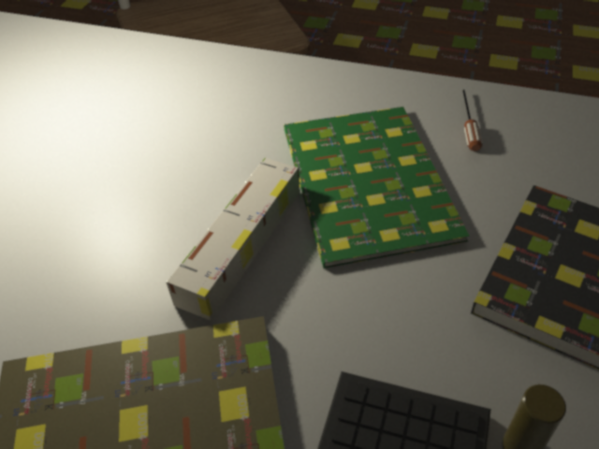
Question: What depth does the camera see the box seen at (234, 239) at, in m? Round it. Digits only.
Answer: 0.61

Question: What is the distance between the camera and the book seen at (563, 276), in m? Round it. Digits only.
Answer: 0.59

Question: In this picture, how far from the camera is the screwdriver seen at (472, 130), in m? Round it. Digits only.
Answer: 0.75

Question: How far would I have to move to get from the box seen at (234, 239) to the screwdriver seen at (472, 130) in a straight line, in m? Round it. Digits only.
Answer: 0.33

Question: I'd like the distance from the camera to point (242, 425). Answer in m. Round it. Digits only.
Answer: 0.50

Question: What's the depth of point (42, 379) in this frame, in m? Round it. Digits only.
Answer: 0.54

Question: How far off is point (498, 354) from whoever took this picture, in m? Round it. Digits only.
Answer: 0.56

